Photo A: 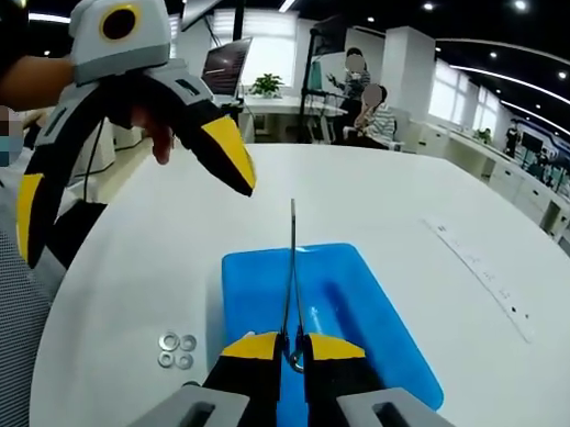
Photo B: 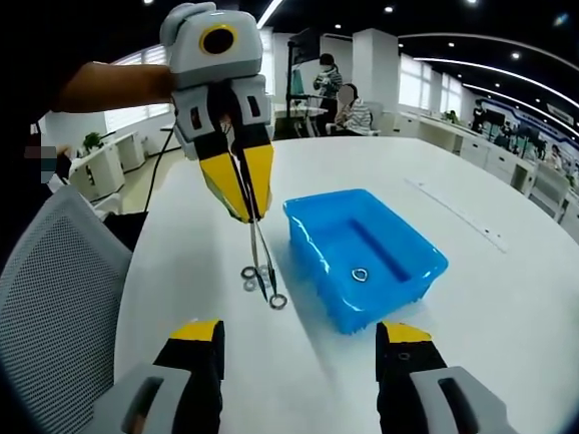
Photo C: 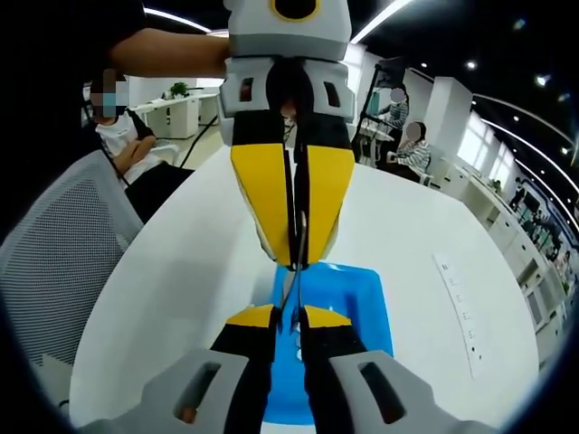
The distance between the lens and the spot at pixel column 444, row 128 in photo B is 2144 mm.
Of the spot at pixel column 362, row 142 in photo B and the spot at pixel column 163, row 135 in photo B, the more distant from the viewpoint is the spot at pixel column 163, row 135 in photo B.
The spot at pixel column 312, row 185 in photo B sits 422 mm from the camera.
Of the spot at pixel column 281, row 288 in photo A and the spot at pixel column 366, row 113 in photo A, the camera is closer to the spot at pixel column 281, row 288 in photo A.
